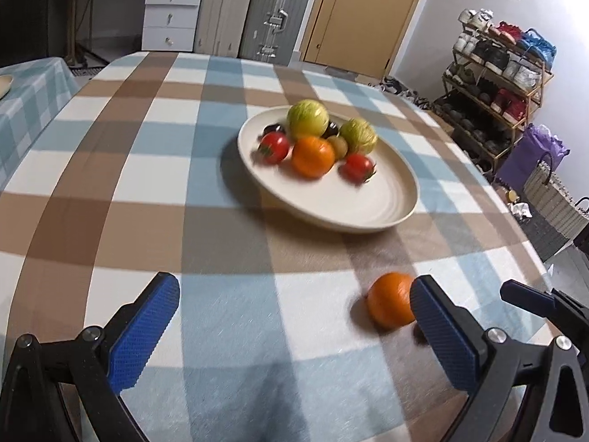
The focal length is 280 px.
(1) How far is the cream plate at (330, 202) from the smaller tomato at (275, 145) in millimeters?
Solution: 74 mm
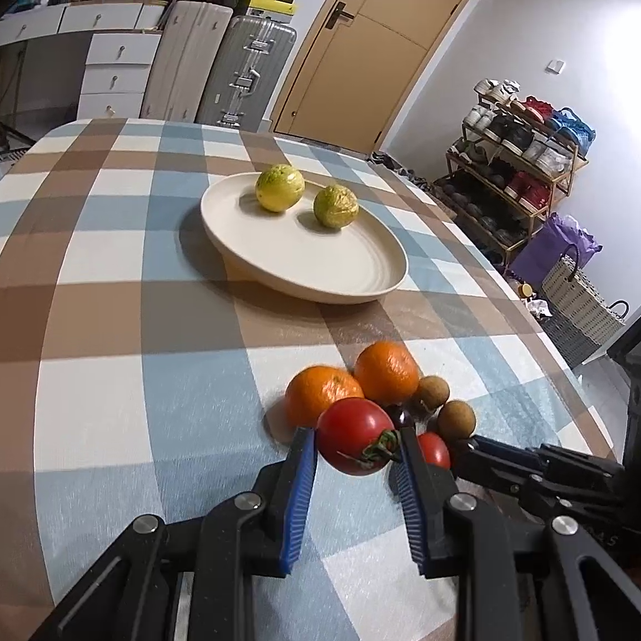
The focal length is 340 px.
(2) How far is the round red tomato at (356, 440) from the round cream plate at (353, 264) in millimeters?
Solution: 222 mm
